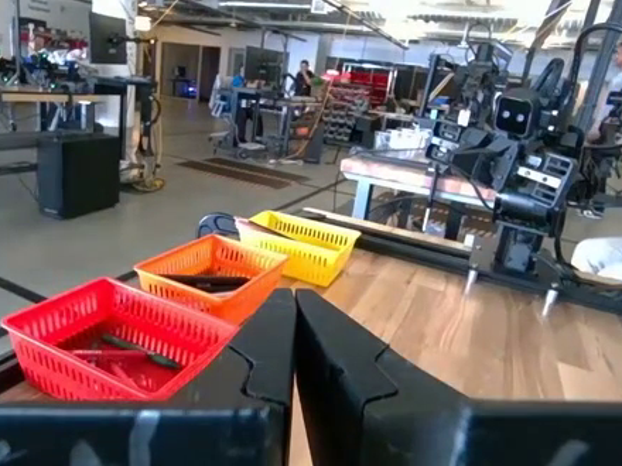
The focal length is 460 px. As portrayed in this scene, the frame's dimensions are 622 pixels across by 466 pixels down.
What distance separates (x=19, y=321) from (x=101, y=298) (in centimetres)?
8.4

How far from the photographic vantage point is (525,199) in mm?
657

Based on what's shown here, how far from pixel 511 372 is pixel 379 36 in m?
4.95

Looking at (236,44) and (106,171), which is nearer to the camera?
(106,171)

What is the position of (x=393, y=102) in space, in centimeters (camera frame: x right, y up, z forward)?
(85.8, 138.5, 497.1)

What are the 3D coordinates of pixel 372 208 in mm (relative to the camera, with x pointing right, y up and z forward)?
(270, 112, 2118)

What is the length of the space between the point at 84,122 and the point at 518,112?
152.95 inches

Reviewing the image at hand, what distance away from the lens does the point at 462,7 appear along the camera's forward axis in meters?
4.49

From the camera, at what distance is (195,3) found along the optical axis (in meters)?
4.96

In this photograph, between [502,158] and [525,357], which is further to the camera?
[502,158]

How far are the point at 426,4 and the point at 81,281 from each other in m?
4.07

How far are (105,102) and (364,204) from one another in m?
3.09

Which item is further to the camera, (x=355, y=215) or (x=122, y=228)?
(x=122, y=228)

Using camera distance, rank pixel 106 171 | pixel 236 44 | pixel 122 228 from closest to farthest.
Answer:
pixel 122 228, pixel 106 171, pixel 236 44

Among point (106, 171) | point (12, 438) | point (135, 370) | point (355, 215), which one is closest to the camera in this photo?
point (12, 438)

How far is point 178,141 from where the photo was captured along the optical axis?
5571 millimetres

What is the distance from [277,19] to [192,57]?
1118 mm

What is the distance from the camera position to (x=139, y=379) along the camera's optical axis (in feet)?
1.22

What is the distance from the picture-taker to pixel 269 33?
5166mm

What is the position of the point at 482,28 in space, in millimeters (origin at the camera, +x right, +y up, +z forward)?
(1620, 1950, 4550)

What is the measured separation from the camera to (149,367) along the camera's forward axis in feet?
1.27

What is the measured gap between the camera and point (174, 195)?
4190mm

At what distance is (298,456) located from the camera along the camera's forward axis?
33.2cm
